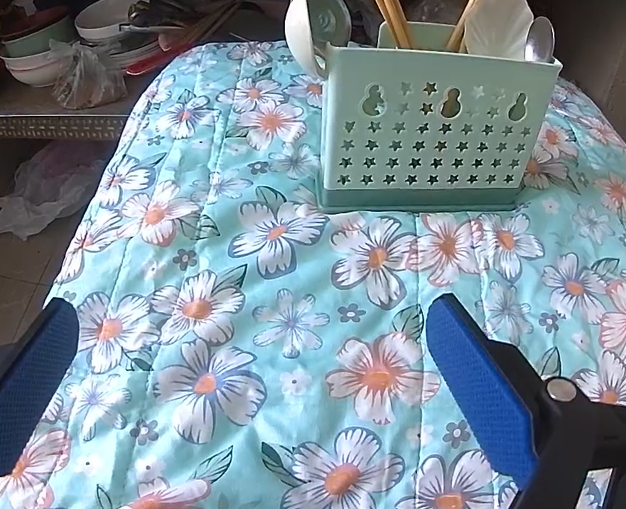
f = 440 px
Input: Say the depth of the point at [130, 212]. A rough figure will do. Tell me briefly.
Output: Estimated at 34 cm.
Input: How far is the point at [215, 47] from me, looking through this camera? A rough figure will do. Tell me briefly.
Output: About 50 cm from the camera.
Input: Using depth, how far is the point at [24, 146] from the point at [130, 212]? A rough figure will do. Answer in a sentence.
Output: It's about 95 cm.
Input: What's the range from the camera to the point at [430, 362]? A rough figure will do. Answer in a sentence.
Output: The depth is 28 cm.
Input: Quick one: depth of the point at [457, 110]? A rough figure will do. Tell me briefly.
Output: Roughly 30 cm.
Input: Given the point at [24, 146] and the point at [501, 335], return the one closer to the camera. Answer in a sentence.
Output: The point at [501, 335] is in front.
